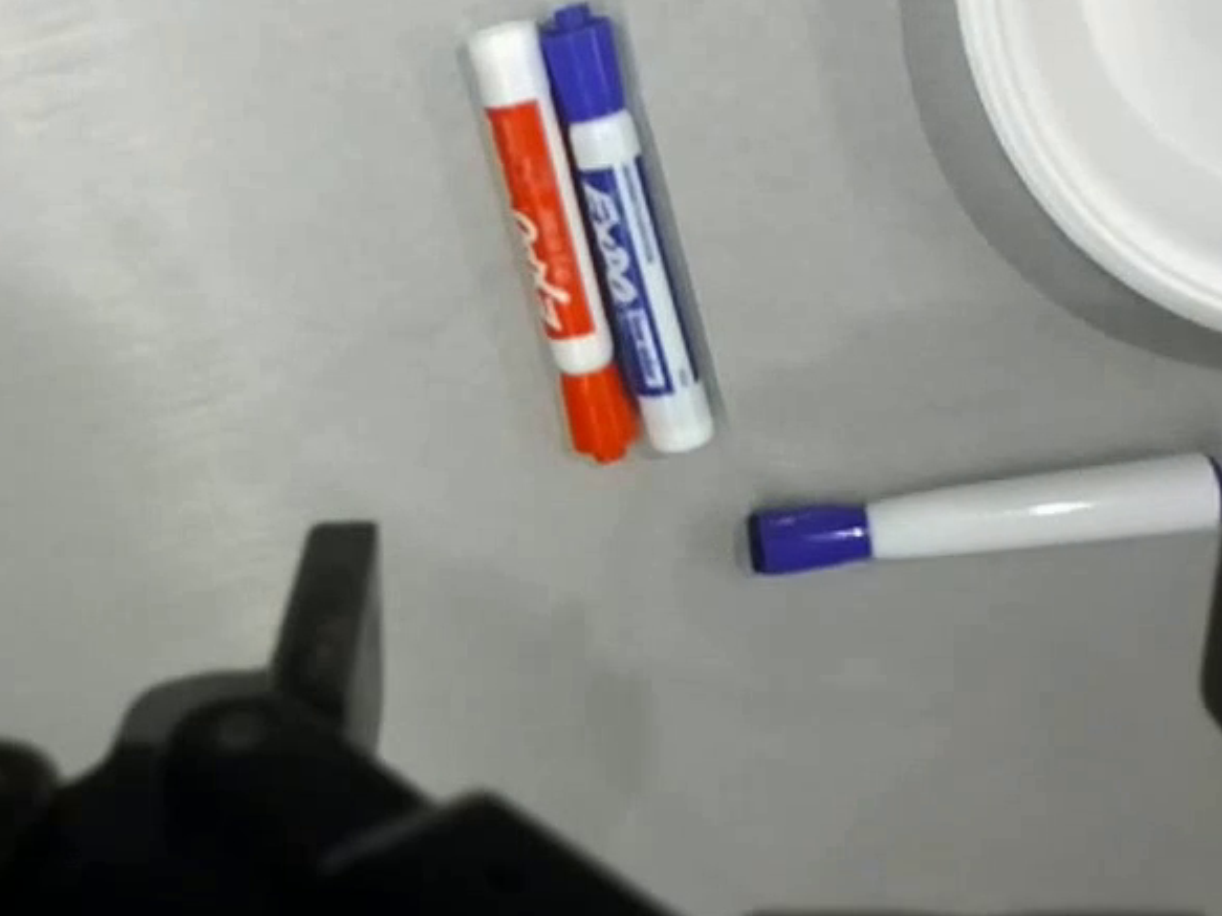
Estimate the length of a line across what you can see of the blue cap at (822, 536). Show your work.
Real size: about 3.2 cm
Edges: (750, 544), (866, 532)
Apparent size = sqrt((866 - 750)^2 + (544 - 532)^2) = 117 px
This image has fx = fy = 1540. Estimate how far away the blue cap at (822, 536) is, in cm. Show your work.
Distance = focal length * real size / apparent size = 1540 * 3.2 / 117 = 42.1 cm
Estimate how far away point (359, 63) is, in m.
0.398
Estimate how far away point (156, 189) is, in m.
0.410
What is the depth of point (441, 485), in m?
0.438
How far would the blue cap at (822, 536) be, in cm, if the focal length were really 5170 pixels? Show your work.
Distance = focal length * real size / apparent size = 5170 * 3.2 / 117 = 141.4 cm
